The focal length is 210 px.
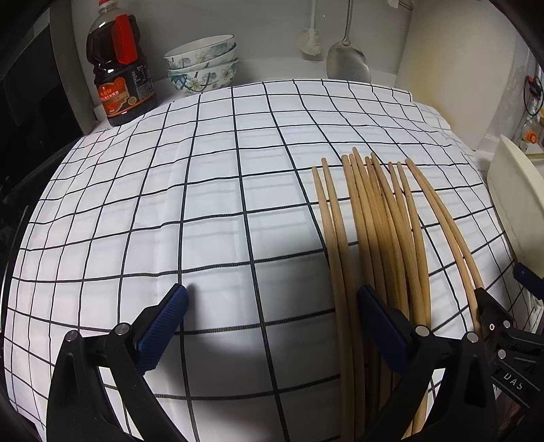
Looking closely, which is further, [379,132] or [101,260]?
[379,132]

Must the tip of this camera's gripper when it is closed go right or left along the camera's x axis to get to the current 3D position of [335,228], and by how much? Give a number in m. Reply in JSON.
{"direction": "right", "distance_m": 0.045}

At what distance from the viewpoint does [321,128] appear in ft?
0.724

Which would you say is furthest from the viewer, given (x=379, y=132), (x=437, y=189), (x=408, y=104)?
(x=408, y=104)

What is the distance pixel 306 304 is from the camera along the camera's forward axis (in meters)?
0.113

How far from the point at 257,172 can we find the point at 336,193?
68mm

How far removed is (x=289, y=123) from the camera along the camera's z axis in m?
0.224

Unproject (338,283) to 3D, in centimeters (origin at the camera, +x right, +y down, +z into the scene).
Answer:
(4.0, 3.4, 12.0)

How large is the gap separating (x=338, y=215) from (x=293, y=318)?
0.079 m

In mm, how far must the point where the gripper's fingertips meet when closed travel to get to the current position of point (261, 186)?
76

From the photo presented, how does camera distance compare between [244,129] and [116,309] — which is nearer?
[116,309]

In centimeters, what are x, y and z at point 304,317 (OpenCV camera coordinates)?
(1.8, 5.1, 10.9)

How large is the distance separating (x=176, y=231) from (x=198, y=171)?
0.209 ft

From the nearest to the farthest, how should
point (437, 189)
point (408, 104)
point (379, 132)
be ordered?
point (437, 189) < point (379, 132) < point (408, 104)

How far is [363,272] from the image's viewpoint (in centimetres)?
12.3

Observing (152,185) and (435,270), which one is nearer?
(435,270)

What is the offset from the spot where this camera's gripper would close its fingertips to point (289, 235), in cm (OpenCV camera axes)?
(1.2, -3.0, 1.0)

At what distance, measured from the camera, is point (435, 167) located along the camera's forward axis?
19.3cm

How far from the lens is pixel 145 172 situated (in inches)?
7.08

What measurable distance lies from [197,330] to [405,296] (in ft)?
0.422

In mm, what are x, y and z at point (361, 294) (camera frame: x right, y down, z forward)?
(50, 37, 105)

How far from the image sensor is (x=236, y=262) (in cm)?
12.8

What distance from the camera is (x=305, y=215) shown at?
0.149 m

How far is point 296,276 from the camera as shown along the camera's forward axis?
12.3 cm

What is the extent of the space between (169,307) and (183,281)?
3.2 cm

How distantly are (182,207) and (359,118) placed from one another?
0.252 meters

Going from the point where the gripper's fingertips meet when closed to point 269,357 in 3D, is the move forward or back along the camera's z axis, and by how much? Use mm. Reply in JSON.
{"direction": "back", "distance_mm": 35}
